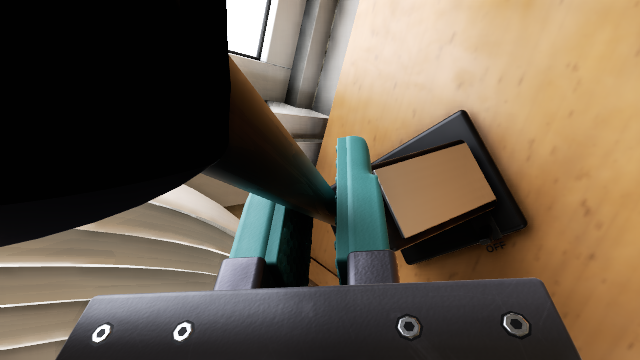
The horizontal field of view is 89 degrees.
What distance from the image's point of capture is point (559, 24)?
0.828 feet

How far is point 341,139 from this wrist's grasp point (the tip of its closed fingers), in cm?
2.1

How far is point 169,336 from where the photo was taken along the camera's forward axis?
0.210ft

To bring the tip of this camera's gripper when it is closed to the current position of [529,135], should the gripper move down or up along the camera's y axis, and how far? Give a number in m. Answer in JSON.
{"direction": "up", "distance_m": 0.036}

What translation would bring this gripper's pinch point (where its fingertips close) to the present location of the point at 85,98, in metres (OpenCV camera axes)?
(-0.015, -0.004, -0.113)

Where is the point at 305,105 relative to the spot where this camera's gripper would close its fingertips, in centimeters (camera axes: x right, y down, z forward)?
(-2.3, -10.8, 34.9)

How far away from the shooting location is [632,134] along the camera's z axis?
0.758ft

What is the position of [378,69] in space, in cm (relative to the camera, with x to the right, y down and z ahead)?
(6.3, -11.9, 35.4)

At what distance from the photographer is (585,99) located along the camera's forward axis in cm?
24.6

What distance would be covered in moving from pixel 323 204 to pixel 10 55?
81 millimetres

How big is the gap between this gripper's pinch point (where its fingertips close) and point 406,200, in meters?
0.128

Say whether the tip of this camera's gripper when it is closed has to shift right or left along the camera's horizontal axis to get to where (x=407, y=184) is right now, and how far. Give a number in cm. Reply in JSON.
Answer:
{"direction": "right", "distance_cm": 6.4}

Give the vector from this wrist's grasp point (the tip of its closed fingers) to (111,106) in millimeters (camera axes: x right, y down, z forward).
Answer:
(-14, -3, -111)

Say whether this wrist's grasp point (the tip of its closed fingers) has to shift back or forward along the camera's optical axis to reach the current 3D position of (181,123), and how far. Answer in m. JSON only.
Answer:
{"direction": "back", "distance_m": 0.110}

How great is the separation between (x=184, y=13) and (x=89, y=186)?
1.3cm

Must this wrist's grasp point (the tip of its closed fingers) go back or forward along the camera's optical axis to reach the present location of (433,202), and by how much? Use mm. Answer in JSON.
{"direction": "forward", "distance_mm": 118}

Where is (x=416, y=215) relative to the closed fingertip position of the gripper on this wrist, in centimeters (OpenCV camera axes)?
(6.9, 2.7, 10.9)

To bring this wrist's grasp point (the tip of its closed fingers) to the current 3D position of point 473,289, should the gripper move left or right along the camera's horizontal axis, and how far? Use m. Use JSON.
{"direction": "right", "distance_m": 0.027}

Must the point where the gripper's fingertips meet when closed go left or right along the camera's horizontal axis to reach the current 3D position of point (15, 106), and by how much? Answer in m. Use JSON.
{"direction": "left", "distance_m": 0.022}
